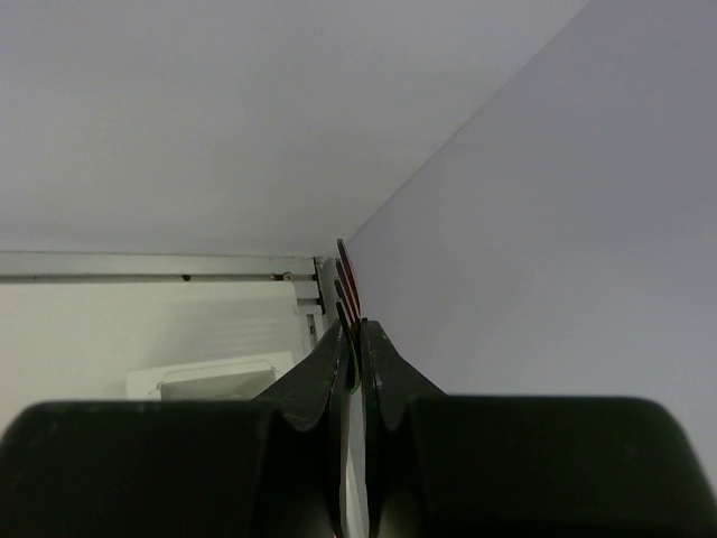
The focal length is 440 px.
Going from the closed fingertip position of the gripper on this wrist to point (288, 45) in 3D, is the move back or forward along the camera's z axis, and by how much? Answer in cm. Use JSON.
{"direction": "forward", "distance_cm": 9.3}

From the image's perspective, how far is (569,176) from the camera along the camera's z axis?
271 mm

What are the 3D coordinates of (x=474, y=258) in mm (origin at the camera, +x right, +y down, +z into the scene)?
(92, -7, 339)

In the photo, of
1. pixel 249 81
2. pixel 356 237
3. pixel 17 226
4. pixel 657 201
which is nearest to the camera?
pixel 657 201

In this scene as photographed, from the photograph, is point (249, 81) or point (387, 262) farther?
point (387, 262)

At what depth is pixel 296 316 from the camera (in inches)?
18.86

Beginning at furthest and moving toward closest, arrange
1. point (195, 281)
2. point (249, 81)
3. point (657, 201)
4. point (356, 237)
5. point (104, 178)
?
point (356, 237) > point (195, 281) > point (104, 178) > point (249, 81) > point (657, 201)

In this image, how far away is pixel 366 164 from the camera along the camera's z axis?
0.37m

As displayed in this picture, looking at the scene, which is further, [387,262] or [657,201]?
[387,262]

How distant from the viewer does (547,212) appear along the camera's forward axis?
285 mm

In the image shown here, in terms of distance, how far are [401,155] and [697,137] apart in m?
0.20

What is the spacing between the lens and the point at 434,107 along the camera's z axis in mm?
314

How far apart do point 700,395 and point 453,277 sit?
0.588ft

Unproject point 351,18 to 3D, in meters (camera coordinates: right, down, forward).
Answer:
(-0.002, -0.132, 0.233)

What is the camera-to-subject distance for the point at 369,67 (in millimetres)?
268

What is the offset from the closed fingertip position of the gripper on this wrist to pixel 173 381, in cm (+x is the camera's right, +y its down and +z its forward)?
(-11.3, 5.1, 12.5)

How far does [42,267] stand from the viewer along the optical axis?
38.8cm

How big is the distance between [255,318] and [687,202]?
36.6 centimetres

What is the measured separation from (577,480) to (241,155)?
0.33m

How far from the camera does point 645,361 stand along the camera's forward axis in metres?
0.23

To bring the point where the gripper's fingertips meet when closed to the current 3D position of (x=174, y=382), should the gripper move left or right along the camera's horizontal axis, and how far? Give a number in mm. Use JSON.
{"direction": "left", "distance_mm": 113}

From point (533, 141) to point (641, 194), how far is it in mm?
81

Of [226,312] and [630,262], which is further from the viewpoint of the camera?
[226,312]

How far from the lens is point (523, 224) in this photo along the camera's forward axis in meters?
0.30

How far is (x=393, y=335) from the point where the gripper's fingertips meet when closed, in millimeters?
286

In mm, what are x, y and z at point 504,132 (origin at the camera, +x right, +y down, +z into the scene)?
(107, -95, 312)

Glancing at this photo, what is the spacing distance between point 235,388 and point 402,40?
0.823 feet
